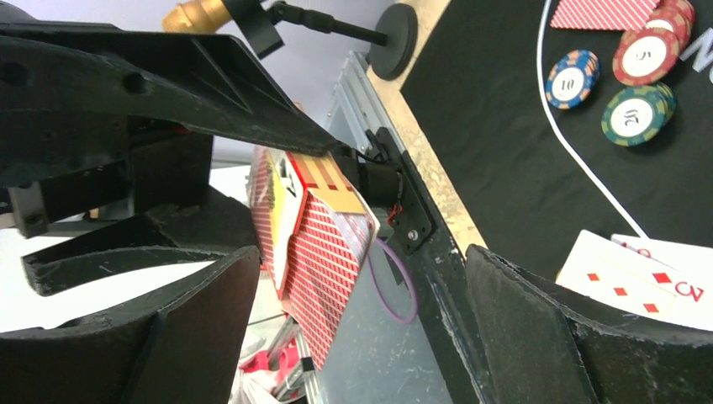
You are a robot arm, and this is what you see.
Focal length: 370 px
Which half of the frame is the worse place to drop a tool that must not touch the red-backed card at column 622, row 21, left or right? right
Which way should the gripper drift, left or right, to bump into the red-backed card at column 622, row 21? right
